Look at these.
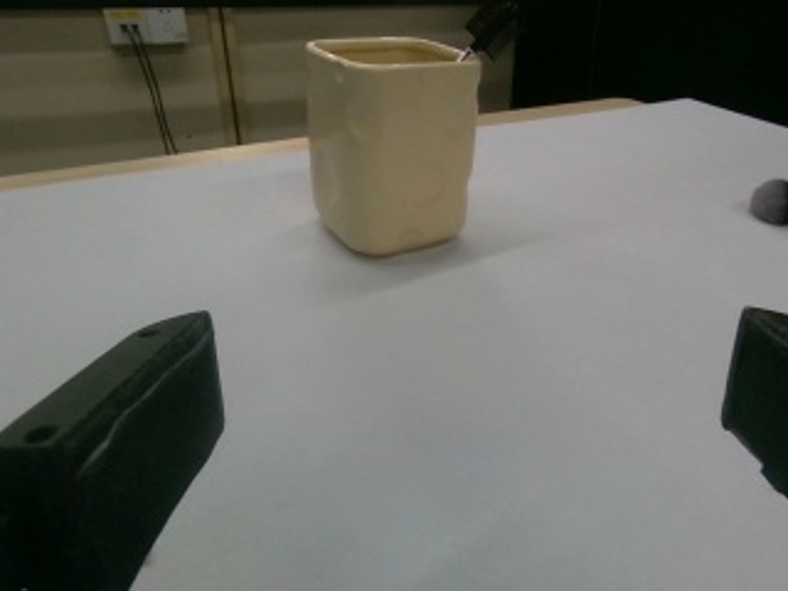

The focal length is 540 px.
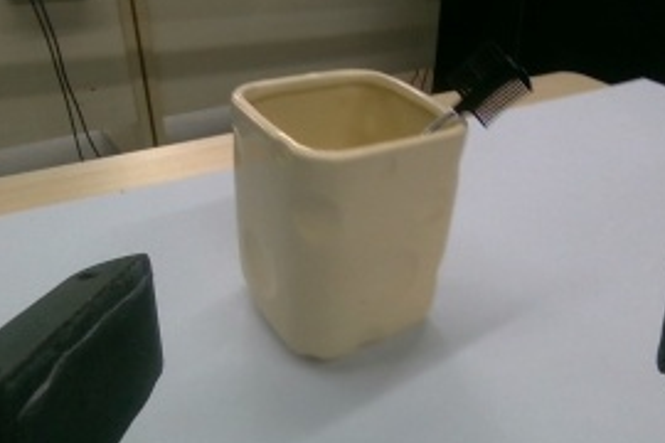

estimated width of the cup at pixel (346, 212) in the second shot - 9 cm
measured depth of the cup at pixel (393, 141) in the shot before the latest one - 28 cm
